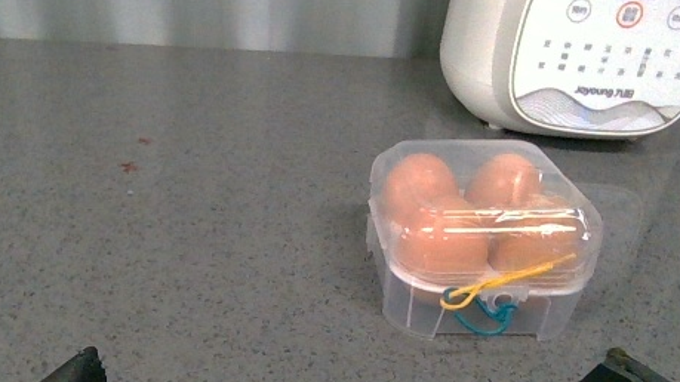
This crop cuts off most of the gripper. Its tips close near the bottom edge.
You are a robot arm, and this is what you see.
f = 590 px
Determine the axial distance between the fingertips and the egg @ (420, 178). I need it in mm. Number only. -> 198
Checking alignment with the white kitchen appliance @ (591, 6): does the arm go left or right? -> right
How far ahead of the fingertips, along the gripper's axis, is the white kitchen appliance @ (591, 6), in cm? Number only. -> 37.5
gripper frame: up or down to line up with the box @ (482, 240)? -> down
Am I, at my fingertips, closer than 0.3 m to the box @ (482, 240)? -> yes
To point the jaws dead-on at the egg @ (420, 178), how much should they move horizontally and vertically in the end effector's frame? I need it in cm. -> right: 5.6; down: 5.0
